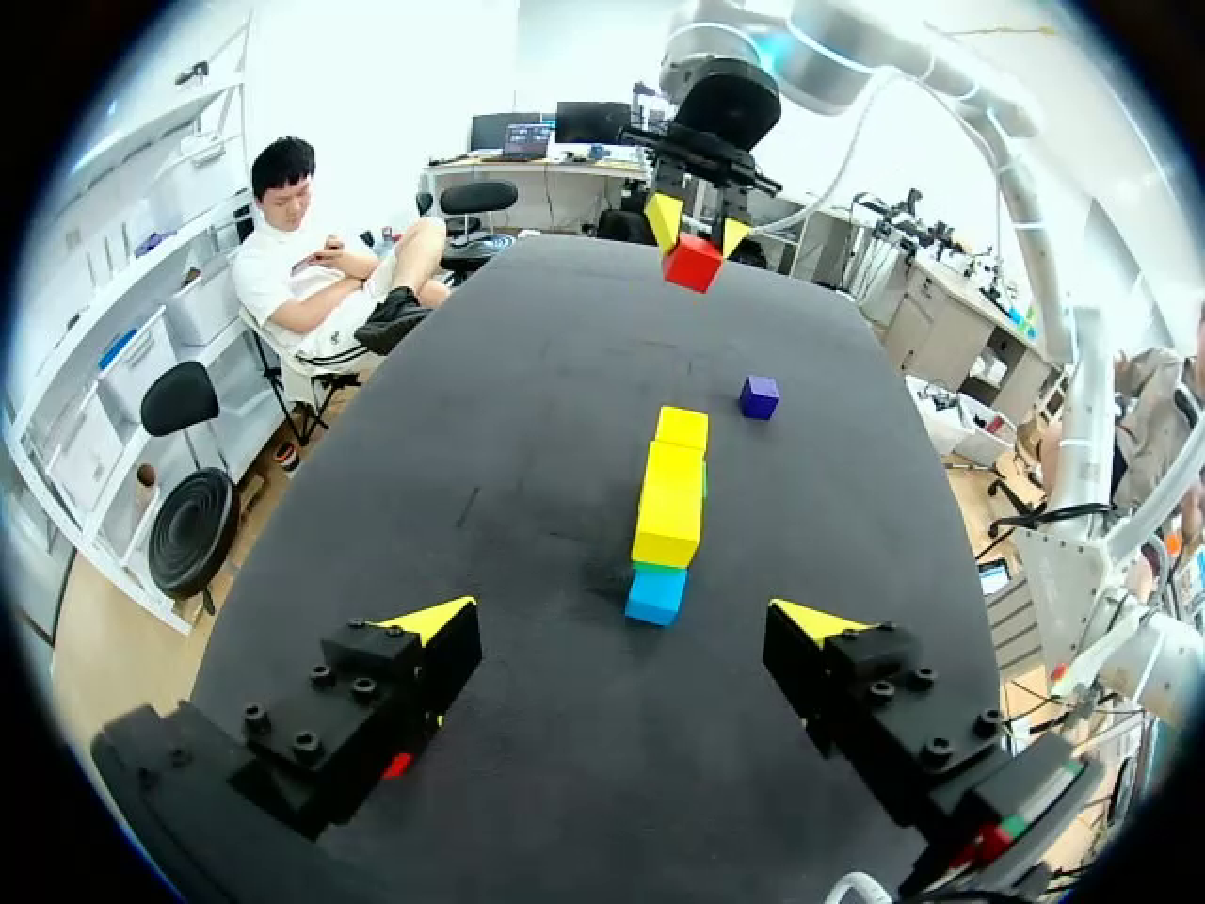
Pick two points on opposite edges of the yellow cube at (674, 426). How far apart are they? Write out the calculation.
Real span ≈ 3.1 cm
Opposite edges: (657, 422), (707, 434)
Span in pixels = sqrt((707 - 657)^2 + (434 - 422)^2) = 51 px
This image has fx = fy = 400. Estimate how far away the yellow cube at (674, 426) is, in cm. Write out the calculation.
Distance from the camera = focal length * real span / span in pixels = 400 * 3.1 / 51 = 24.3 cm
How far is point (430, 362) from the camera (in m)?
0.398
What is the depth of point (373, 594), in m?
0.229
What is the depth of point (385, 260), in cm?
100.9
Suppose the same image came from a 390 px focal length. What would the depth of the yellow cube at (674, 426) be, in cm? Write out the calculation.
Distance from the camera = focal length * real span / span in pixels = 390 * 3.1 / 51 = 23.7 cm
